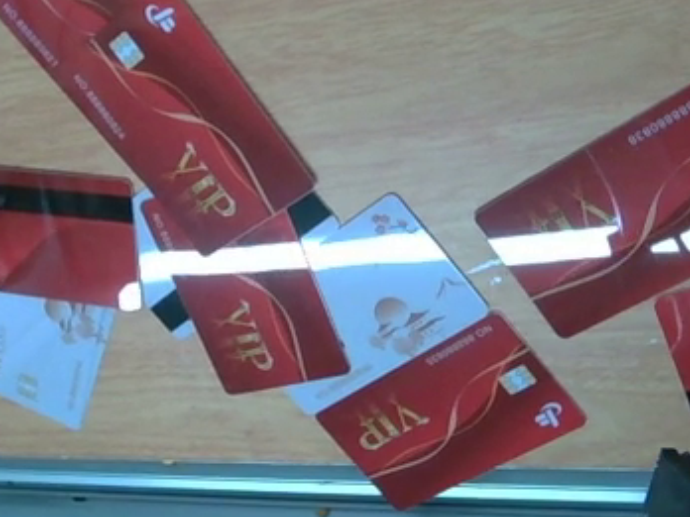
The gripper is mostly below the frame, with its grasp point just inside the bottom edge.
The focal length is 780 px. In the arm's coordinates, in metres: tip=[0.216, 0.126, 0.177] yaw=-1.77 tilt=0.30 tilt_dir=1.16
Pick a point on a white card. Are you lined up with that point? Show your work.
White card: pixel (38, 345)
Spot straight below the gripper: (443, 132)
Error right in the picture: about -0.159 m
Error up in the picture: about -0.105 m
Picture right, in the arm's axes = (cos(yaw), sin(yaw)) = (cos(-1.77), sin(-1.77)) = (-0.198, -0.980)
Picture up, in the arm's axes = (-sin(yaw), cos(yaw)) = (0.980, -0.198)
Move = error right * picture right + error up * picture up = -0.159 * (-0.198, -0.980) + (-0.105) * (0.980, -0.198) = (-0.071, 0.177) m
Target = tip + move = (0.216, 0.126) + (-0.071, 0.177) = (0.145, 0.303) m
Distance to move = sqrt((-0.071)^2 + 0.177^2) = 0.191 m
Lined up (within 0.02 m)? 0.191 >= 0.02, so no
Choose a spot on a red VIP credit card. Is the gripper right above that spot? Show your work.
Red VIP credit card: pixel (474, 403)
Spot straight below the gripper: (443, 132)
Error right in the picture: about 0.018 m
Error up in the picture: about -0.099 m
Picture right, in the arm's axes = (cos(yaw), sin(yaw)) = (cos(-1.77), sin(-1.77)) = (-0.198, -0.980)
Picture up, in the arm's axes = (-sin(yaw), cos(yaw)) = (0.980, -0.198)
Move = error right * picture right + error up * picture up = 0.018 * (-0.198, -0.980) + (-0.099) * (0.980, -0.198) = (-0.101, 0.002) m
Target = tip + move = (0.216, 0.126) + (-0.101, 0.002) = (0.115, 0.128) m
Distance to move = sqrt((-0.101)^2 + 0.002^2) = 0.101 m
Lined up (within 0.02 m)? 0.101 >= 0.02, so no
